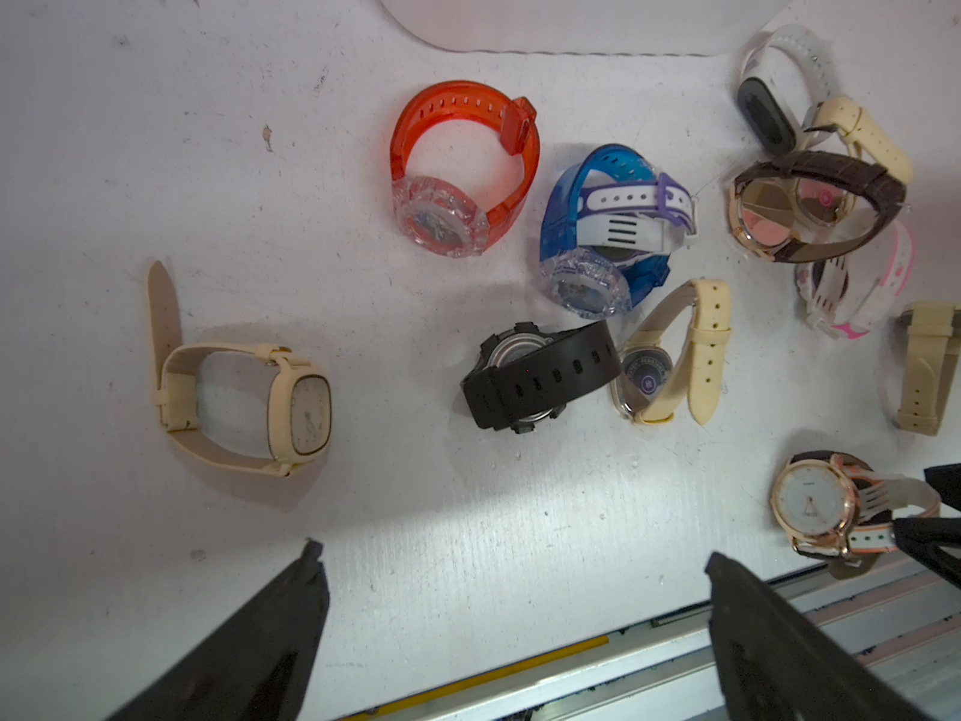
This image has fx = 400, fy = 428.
Input: How far is the black watch at column 539, row 374 from the fingertips, broken down into sideways, up-down and forward-back (inches)? Use signs: + is right and up and forward.
Output: 0.4, 0.7, 2.4
